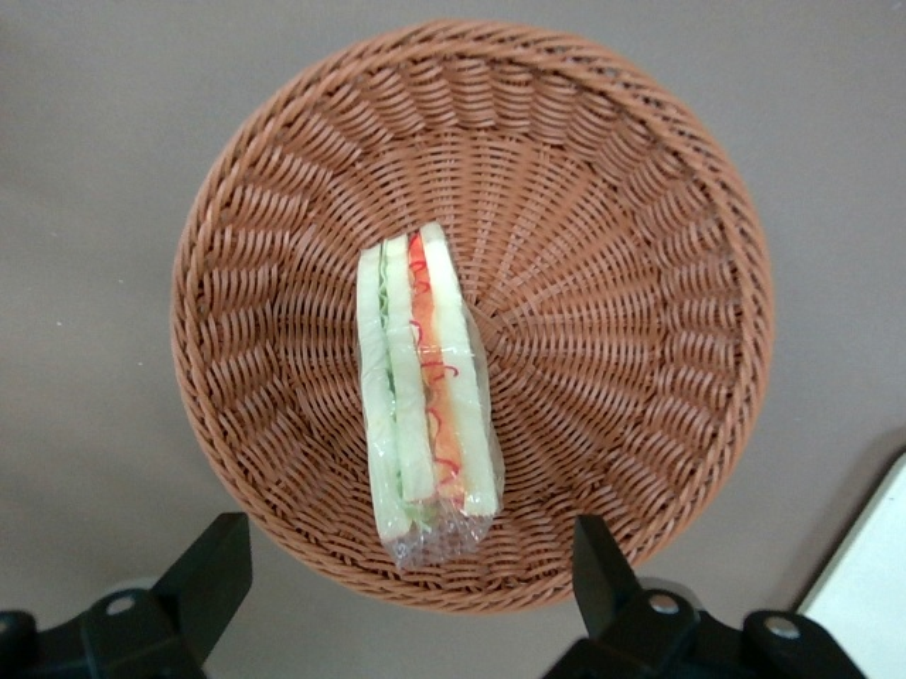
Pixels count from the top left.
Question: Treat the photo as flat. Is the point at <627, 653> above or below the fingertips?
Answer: The point at <627, 653> appears below the fingertips in the photo.

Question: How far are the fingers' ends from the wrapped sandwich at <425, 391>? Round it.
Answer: Around 7 cm, I'd say.

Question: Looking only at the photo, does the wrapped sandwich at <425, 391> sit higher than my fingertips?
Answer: Yes.

